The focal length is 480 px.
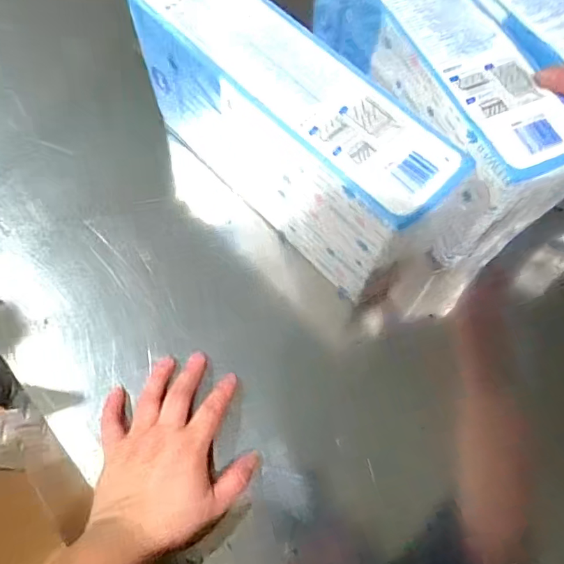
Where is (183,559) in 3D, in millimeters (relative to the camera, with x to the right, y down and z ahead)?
(-75, 211, 377)

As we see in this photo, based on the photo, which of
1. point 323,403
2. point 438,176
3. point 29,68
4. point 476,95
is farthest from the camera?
point 323,403

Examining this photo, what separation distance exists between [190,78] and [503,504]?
58.3cm

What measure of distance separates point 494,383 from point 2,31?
752mm

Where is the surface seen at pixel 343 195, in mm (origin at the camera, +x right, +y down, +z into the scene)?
(45, -64, 346)

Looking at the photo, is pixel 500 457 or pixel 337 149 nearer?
pixel 337 149

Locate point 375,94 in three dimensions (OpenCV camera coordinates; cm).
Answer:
(7.3, -14.7, 36.6)

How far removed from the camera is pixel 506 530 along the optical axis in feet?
1.879

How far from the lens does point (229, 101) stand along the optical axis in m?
0.387

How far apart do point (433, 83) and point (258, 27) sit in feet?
0.490

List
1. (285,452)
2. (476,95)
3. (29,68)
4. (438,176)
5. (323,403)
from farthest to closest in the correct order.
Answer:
(323,403) > (29,68) > (285,452) > (476,95) > (438,176)

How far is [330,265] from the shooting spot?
1.450ft

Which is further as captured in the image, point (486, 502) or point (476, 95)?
point (486, 502)

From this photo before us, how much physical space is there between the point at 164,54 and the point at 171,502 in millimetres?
368

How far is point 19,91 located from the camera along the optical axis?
55.9cm

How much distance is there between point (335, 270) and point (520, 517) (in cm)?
37.5

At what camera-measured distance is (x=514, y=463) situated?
566 mm

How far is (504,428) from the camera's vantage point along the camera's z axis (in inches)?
22.71

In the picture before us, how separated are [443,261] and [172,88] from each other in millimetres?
314

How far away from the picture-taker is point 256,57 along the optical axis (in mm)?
368

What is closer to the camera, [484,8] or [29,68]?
[484,8]

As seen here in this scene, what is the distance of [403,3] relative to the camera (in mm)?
403

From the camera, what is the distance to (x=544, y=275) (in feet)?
1.977
